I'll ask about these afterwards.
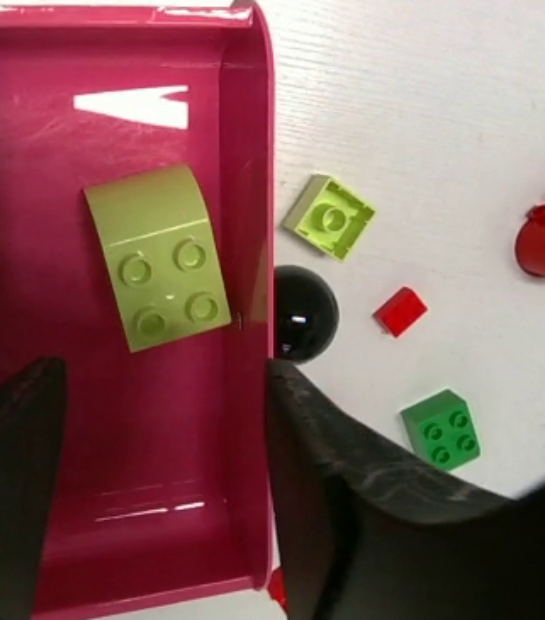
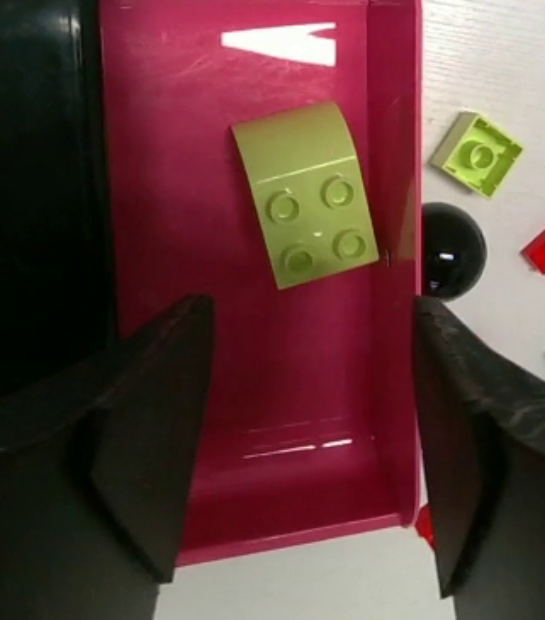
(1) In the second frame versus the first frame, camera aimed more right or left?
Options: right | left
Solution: left
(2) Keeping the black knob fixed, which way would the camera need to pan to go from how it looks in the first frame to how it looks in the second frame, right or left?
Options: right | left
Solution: left
